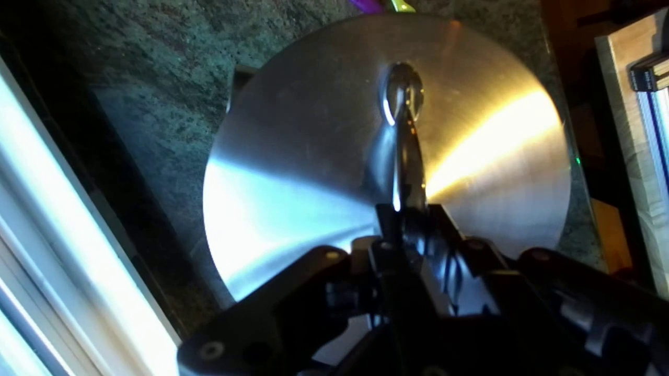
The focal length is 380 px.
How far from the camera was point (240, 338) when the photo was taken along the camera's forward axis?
86mm

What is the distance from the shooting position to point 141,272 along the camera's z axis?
20.41 inches

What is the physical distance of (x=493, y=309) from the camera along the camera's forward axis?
92 mm

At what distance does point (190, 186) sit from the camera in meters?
0.517

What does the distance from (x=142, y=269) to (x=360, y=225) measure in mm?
450

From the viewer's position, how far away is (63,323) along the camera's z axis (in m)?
0.412

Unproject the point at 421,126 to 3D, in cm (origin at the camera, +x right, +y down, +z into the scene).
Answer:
(3.9, -2.9, 17.5)

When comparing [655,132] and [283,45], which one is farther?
[655,132]

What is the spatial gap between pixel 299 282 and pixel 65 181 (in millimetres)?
416

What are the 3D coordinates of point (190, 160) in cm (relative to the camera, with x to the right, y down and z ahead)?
(-19.5, -3.9, 50.8)

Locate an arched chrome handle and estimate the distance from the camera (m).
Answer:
(409, 162), 0.158 m

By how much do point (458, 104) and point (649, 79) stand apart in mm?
566

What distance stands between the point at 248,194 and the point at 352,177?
0.049m

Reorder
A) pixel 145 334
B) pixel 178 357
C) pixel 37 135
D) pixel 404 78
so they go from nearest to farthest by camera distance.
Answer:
pixel 178 357, pixel 404 78, pixel 37 135, pixel 145 334

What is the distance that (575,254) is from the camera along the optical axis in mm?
584

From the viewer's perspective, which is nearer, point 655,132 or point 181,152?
point 181,152

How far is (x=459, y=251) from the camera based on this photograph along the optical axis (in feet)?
0.407

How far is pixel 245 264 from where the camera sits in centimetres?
18.5
